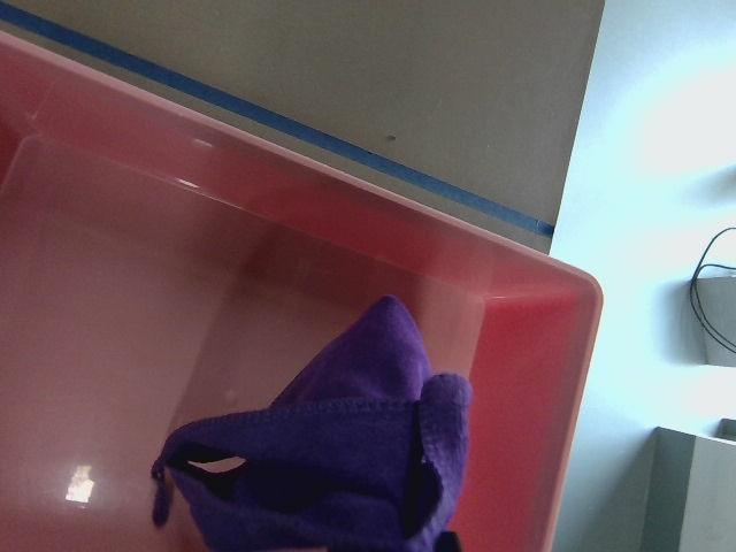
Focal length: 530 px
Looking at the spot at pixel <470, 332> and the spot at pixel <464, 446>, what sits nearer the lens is the spot at pixel <464, 446>.
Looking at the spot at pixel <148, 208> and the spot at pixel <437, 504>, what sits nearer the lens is the spot at pixel <437, 504>.
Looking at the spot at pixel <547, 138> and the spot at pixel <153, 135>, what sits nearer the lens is the spot at pixel <153, 135>.
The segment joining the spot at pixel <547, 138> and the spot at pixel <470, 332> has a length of 0.165 m.
